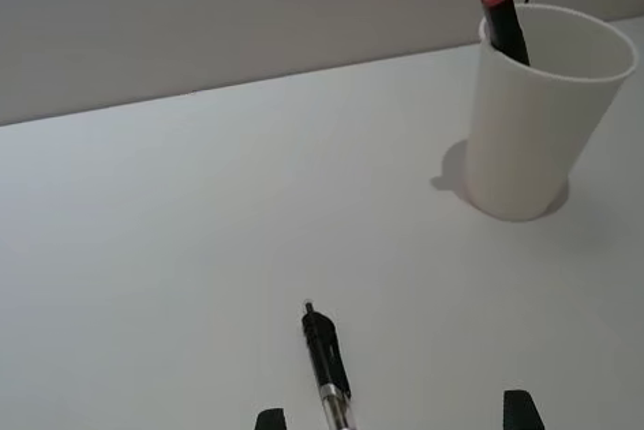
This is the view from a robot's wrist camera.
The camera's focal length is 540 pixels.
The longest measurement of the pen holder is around 0.13 m.
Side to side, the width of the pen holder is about 0.07 m.
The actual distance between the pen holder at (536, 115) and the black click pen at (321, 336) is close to 0.17 m.
